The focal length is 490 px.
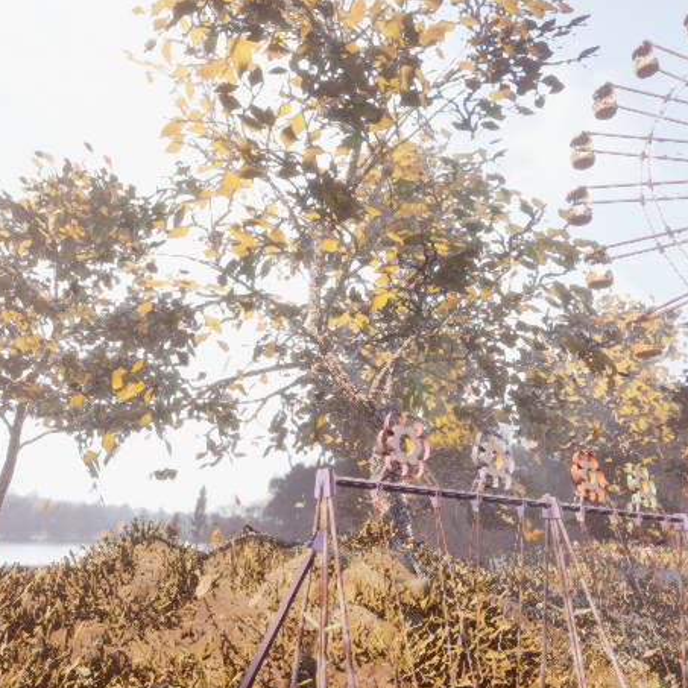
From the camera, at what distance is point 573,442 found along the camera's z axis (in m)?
83.4

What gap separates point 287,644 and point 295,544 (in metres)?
8.76

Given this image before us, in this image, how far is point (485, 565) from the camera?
60.2 m

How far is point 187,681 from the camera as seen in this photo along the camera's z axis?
15.6 m

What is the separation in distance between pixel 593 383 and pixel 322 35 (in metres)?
74.6

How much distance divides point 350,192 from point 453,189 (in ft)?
15.1

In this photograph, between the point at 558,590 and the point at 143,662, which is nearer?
the point at 143,662

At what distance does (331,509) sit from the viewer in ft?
25.4

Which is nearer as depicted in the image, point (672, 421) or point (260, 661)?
point (260, 661)

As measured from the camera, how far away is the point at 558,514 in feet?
37.0

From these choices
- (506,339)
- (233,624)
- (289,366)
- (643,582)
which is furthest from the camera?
(643,582)

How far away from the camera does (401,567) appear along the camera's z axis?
21.6 m

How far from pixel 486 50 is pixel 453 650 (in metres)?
19.9

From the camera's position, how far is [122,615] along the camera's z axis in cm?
1737

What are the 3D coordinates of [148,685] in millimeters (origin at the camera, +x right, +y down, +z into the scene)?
(-6373, 10785, 16447)

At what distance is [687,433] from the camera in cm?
7483

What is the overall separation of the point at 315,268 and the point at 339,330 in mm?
39461

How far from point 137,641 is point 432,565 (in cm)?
1270

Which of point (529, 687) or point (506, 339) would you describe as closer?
point (529, 687)

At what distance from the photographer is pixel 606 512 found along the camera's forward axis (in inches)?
497

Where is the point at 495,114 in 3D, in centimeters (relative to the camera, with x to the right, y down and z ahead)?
(537, -828, 1706)

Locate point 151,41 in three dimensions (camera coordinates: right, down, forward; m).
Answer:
(-7.13, -11.18, 16.19)

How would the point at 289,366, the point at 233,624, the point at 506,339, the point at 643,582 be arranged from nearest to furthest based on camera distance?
1. the point at 233,624
2. the point at 289,366
3. the point at 506,339
4. the point at 643,582
